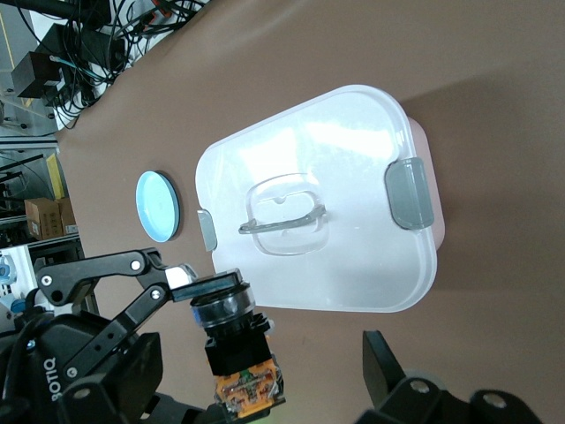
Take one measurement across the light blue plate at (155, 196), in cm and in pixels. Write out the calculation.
Actual size ≈ 18.6 cm
Opposite edges: (157, 173), (157, 241)
Size in the image = 241 − 173 = 68 px
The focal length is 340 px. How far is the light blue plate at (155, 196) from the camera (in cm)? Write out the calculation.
Distance from the camera = focal length × actual size ÷ size in the image = 340 × 18.6 ÷ 68 = 93.0 cm
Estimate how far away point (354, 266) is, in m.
0.370
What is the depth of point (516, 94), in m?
0.377
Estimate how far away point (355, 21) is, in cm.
47.9
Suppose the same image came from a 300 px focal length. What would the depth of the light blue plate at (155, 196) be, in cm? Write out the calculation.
Distance from the camera = focal length × actual size ÷ size in the image = 300 × 18.6 ÷ 68 = 82.1 cm
